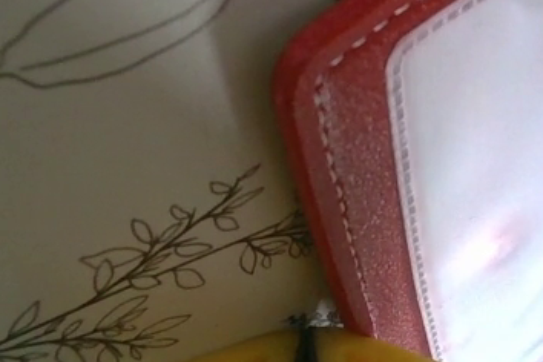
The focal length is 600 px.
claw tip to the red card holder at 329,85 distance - 5.3 cm.
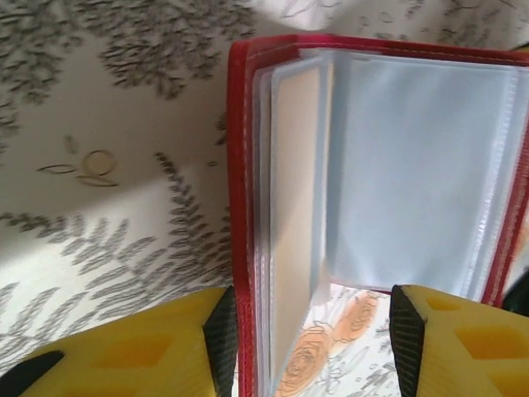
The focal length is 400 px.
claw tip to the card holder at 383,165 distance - 5.5 cm.
